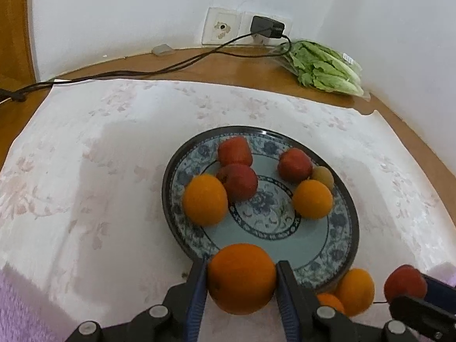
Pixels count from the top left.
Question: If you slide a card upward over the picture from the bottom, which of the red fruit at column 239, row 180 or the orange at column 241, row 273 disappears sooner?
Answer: the orange

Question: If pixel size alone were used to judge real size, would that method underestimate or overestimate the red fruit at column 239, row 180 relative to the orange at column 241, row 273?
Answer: underestimate

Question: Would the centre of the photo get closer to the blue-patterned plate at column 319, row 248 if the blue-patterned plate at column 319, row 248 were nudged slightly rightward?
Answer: no

